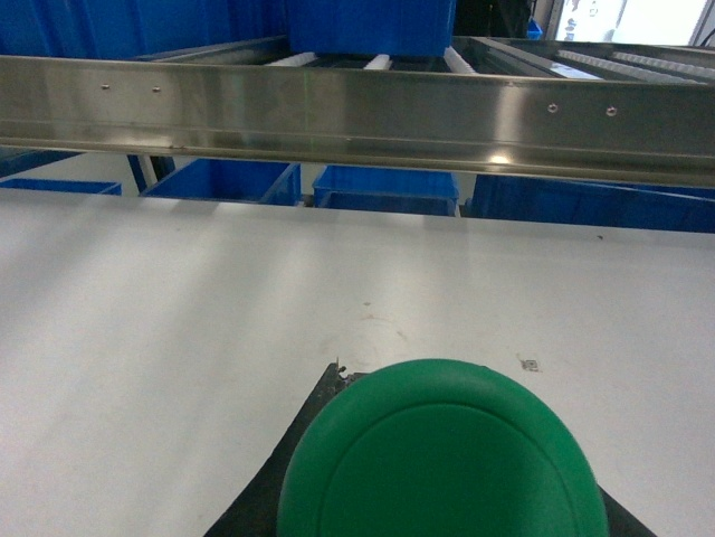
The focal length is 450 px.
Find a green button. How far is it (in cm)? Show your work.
Location: (441, 453)
Opposite edges: (296, 448), (580, 448)
Apparent size = 580 − 296 = 284 px
Physical size ≈ 4.6 cm
Depth = focal length × physical size ÷ apparent size = 450 × 4.6 ÷ 284 = 7.3 cm
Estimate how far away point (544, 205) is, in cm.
82.2
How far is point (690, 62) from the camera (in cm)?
104.3
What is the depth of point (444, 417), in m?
0.07
